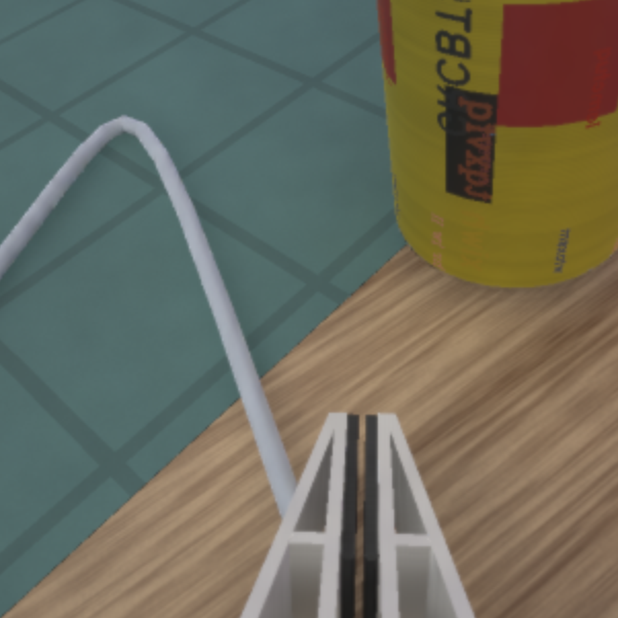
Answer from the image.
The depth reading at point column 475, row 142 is 114 millimetres.
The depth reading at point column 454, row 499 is 118 millimetres.
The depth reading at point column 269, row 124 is 197 millimetres.
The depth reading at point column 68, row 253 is 175 millimetres.
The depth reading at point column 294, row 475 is 126 millimetres.
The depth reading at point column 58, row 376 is 150 millimetres.
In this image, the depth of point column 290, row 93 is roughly 205 millimetres.
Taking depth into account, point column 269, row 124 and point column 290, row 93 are 15 millimetres apart.
